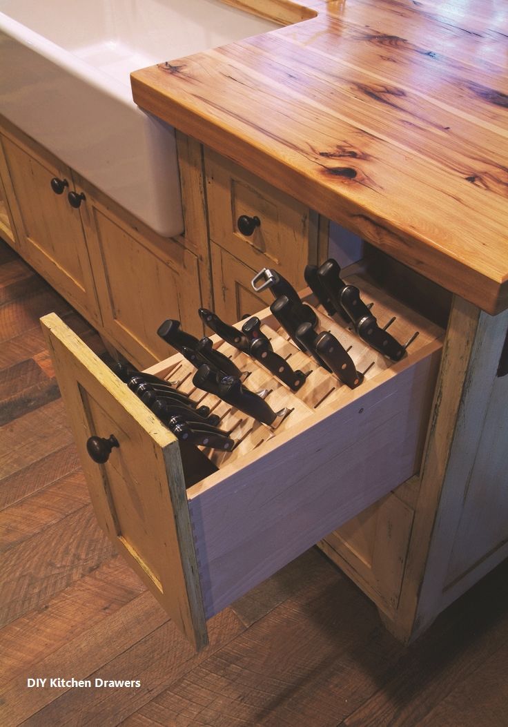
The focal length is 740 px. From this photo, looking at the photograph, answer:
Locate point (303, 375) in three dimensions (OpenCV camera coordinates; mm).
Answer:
(60, 15, 902)

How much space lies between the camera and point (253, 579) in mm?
897

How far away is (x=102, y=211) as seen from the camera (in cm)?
150

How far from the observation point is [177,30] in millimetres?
1677

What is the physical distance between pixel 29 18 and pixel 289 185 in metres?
1.24

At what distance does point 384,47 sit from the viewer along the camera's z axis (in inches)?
44.9

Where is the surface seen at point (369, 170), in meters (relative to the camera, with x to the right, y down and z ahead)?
(0.14, -0.23, 0.87)

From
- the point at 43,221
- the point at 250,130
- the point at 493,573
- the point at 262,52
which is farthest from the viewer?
the point at 43,221

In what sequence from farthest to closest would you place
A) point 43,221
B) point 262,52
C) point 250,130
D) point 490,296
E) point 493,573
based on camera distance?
point 43,221
point 493,573
point 262,52
point 250,130
point 490,296

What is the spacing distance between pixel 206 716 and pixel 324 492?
1.78 ft

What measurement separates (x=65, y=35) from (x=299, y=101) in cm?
109

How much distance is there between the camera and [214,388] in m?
0.83

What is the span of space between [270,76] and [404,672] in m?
0.99

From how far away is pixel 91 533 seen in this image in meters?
1.49

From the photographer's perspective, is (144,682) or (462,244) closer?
(462,244)

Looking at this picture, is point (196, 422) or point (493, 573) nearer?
point (196, 422)

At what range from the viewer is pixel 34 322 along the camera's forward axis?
78.9 inches

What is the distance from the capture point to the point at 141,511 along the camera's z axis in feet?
2.82

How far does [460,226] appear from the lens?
0.79 metres

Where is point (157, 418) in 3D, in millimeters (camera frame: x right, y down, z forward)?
(-94, 54, 729)

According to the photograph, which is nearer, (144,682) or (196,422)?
(196,422)

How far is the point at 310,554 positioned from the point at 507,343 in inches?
28.4

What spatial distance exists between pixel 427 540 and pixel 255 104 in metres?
0.67
